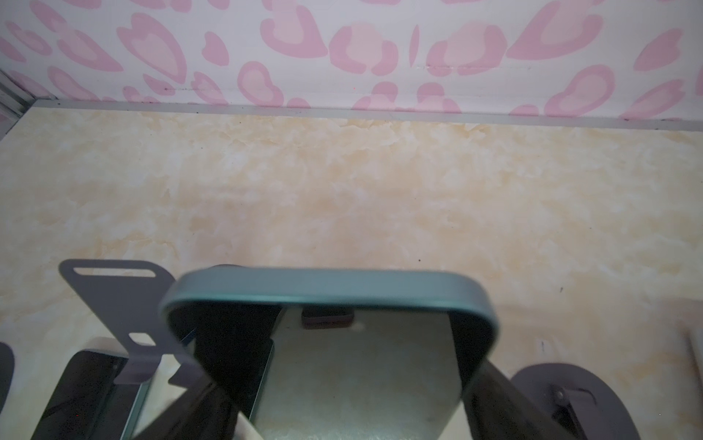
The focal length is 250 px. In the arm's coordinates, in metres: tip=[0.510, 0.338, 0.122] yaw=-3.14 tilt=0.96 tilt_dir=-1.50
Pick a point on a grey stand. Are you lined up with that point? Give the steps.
Grey stand: pixel (121, 298)
Where the gripper would land if lowered straight down: (360, 361)
Offset right in the picture ≈ -0.122 m
Offset up in the picture ≈ 0.028 m
Picture right, in the arm's axes = (cos(yaw), sin(yaw)) = (cos(-3.14), sin(-3.14)) = (-1.000, -0.002)
Picture up, in the arm's axes = (-sin(yaw), cos(yaw)) = (0.002, -1.000)
Move = offset right × picture right + offset up × picture up = -0.122 × (-1.000, -0.002) + 0.028 × (0.002, -1.000) = (0.122, -0.028) m
Goal = tip + move = (0.510, 0.338) + (0.122, -0.028) = (0.632, 0.310) m
Distance to move = √(0.122² + (-0.028)²) = 0.125 m
Lined up (within 0.02 m)? 0.125 ≥ 0.02, so no
